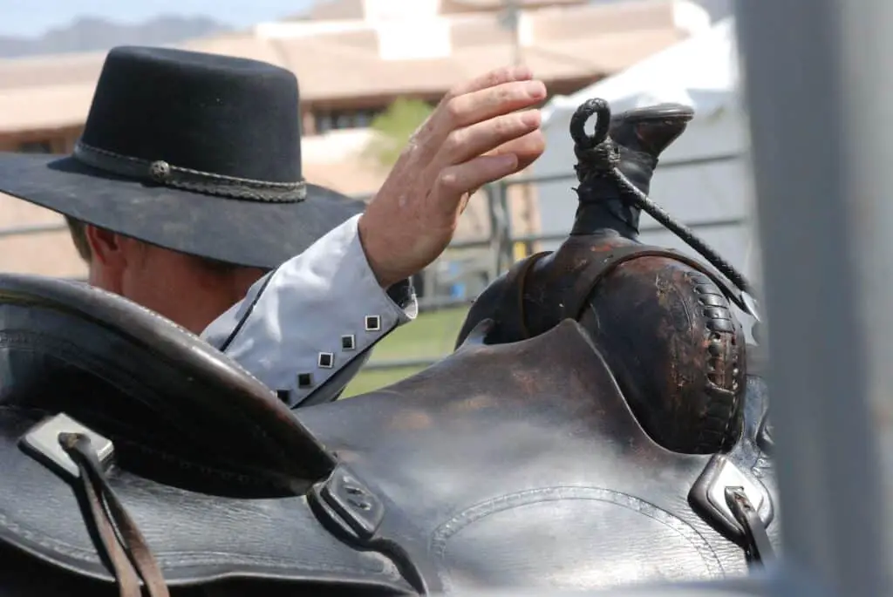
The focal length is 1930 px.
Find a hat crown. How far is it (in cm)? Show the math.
Position in the image: (197, 112)
Edges: (94, 95), (299, 132)
Size in the image = sqrt((299 - 94)^2 + (132 - 95)^2) = 208 px
Physical size ≈ 19.2 cm
Distance from the camera = focal length * physical size / size in the image = 1930 * 19.2 / 208 = 178.2 cm
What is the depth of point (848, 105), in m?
0.647
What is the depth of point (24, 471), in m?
1.025
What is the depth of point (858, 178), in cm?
64.8
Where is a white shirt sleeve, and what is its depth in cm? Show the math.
Position in the image: (310, 317)
Edges: (235, 360), (407, 287)
Size in the image = sqrt((407 - 235)^2 + (360 - 287)^2) = 187 px
Physical size ≈ 14.1 cm
Distance from the camera = focal length * physical size / size in the image = 1930 * 14.1 / 187 = 145.5 cm
